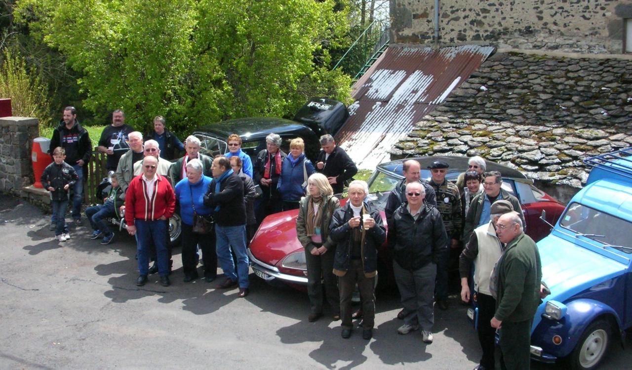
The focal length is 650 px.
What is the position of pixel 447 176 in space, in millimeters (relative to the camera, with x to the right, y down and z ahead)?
(1689, -108, 8336)

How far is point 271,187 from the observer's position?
9.59 metres

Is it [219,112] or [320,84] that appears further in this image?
[320,84]

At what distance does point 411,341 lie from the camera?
267 inches

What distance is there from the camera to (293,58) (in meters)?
13.0

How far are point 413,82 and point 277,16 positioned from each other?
4.45m

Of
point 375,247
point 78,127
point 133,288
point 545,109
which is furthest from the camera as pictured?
point 545,109

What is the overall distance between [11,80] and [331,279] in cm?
1189

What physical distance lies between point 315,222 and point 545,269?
2.44 metres

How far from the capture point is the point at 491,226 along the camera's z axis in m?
5.98

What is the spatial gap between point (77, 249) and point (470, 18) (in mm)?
11029

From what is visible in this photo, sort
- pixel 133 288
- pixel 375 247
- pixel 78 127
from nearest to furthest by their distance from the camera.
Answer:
1. pixel 375 247
2. pixel 133 288
3. pixel 78 127

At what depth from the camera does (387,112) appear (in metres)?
14.9

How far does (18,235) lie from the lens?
33.4ft

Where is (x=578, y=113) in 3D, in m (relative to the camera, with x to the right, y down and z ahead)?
(5.06, -1.37, 12.46)

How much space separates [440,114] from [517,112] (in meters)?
1.59

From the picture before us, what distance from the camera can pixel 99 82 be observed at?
12289 mm

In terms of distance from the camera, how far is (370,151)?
13852 mm

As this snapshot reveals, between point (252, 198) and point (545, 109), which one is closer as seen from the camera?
point (252, 198)

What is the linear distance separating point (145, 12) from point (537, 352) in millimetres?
9091

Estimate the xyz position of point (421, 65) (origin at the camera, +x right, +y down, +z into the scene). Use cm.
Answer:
(263, -297, 1612)

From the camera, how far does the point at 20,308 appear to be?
294 inches

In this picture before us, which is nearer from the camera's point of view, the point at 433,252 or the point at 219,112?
the point at 433,252
